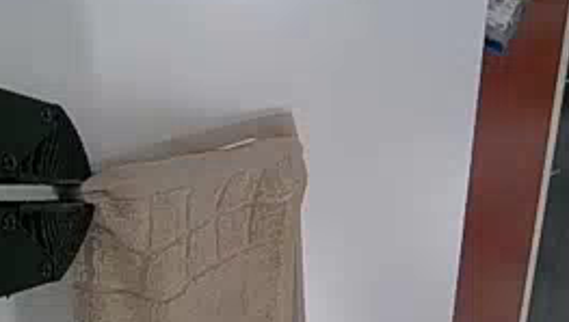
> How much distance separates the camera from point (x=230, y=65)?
Approximately 29.2 cm.
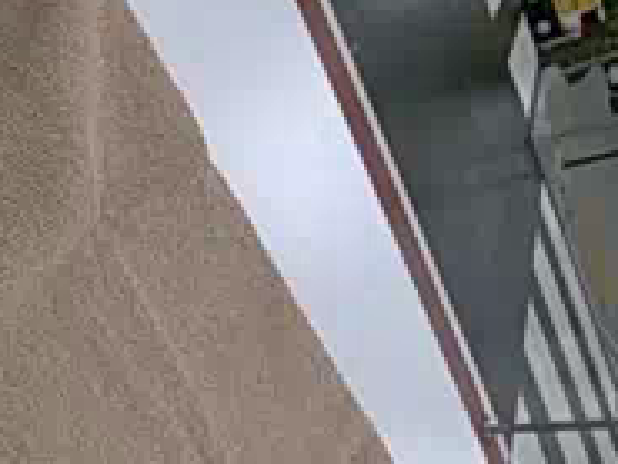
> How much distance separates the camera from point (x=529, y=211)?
Approximately 588.6 cm.
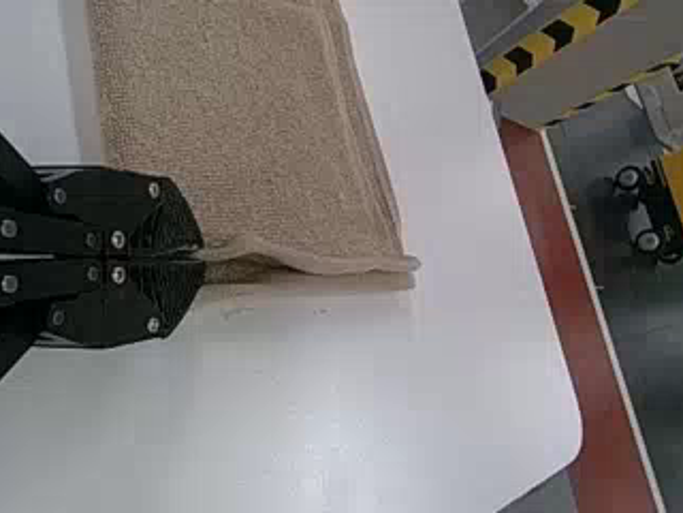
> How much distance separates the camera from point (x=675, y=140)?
Approximately 567.1 cm.
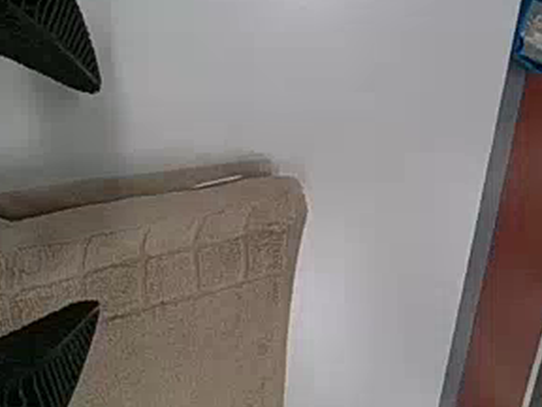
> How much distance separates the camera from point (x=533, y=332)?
Approximately 263.1 cm.
